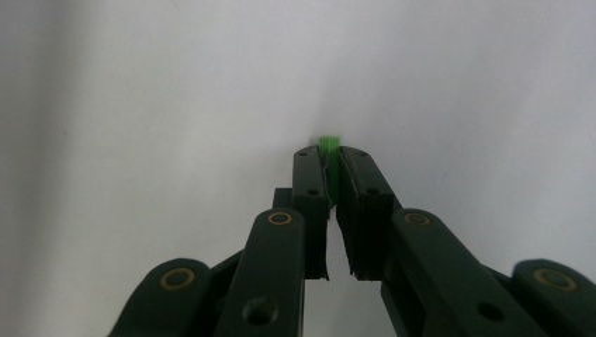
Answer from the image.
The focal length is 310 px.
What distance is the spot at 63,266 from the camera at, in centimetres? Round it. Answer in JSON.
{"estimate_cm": 12}
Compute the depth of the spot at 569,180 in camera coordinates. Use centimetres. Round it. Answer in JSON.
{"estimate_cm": 11}
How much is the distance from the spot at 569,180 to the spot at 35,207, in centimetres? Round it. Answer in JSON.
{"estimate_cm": 20}
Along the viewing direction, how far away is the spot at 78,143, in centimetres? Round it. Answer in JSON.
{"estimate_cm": 11}
